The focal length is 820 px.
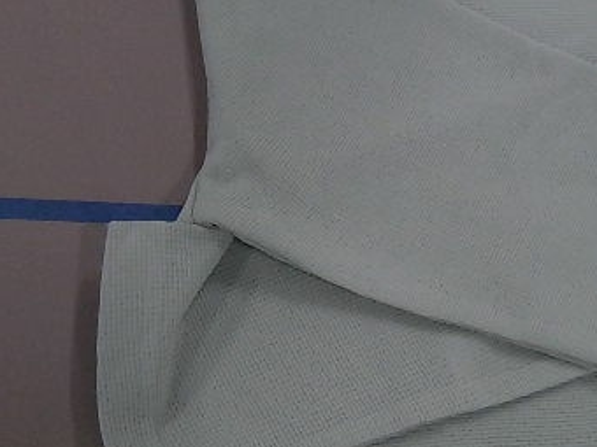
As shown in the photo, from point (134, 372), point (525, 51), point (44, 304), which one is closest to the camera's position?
point (134, 372)

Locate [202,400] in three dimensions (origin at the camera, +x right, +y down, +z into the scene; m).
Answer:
(-0.039, 0.073, 0.336)

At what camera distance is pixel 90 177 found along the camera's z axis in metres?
0.379

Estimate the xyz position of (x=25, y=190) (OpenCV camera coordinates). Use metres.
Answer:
(-0.118, -0.014, 0.374)

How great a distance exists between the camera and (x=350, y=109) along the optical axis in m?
0.403

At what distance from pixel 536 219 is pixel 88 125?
212 millimetres

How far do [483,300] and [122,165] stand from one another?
0.175 m

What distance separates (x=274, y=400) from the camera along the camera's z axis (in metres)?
0.338

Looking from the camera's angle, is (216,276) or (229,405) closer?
(229,405)

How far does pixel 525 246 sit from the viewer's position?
377 mm

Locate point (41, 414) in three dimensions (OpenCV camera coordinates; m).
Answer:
(-0.102, 0.077, 0.336)

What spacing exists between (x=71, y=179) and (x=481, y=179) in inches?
7.43

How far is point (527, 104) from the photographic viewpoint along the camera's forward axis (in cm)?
41.0

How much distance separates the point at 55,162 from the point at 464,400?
0.209 m

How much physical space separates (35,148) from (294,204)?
0.382ft

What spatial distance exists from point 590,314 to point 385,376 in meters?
0.102

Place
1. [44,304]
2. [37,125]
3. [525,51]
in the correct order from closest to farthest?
[44,304] → [37,125] → [525,51]

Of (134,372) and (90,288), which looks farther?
(90,288)

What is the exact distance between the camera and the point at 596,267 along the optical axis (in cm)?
37.5

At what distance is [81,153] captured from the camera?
0.383 m

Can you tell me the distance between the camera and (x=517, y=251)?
37.6 cm

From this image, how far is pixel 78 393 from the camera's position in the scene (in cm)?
34.0

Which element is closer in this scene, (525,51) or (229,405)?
(229,405)
